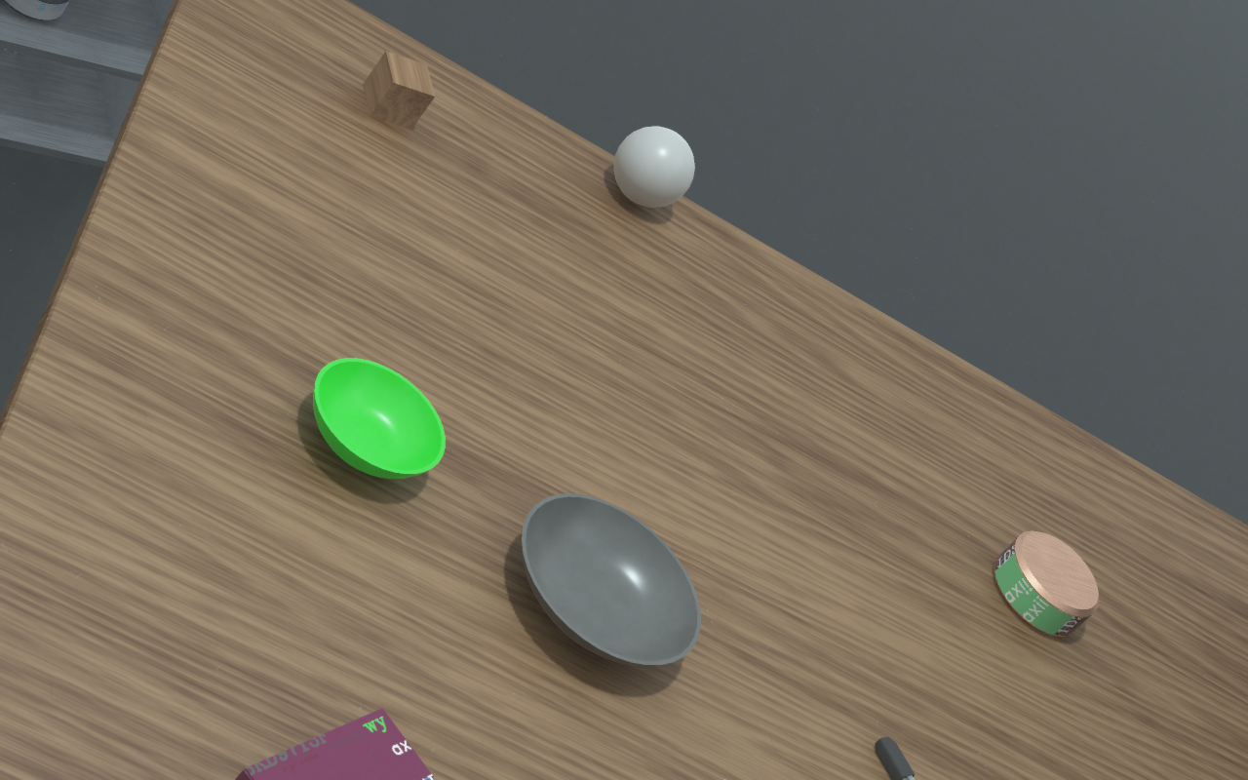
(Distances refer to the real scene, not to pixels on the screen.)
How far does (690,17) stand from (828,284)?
2.057 meters

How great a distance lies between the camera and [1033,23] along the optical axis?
4.997 meters

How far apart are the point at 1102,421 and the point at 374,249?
7.883ft

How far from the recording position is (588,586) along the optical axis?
1.758m

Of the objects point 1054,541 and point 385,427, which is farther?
point 1054,541

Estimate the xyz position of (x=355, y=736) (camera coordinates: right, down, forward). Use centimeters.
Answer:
(-15.8, 20.4, 151.3)

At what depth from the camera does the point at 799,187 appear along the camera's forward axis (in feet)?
13.238

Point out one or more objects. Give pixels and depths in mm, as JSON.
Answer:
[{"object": "bowl", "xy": [609, 581], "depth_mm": 1774}, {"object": "cube", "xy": [398, 90], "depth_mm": 1979}]

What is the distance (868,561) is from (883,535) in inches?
1.67

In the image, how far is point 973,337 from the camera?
403.2cm

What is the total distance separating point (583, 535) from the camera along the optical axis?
1780 millimetres

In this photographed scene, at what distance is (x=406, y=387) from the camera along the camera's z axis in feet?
5.749

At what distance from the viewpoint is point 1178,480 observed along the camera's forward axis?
410.2 cm

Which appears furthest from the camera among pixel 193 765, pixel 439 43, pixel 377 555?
pixel 439 43

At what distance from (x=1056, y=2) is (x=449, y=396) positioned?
354.8 centimetres

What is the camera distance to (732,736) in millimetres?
1745

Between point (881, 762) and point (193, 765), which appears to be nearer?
point (193, 765)

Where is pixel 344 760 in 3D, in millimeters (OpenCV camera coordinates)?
(-162, 215, 1496)
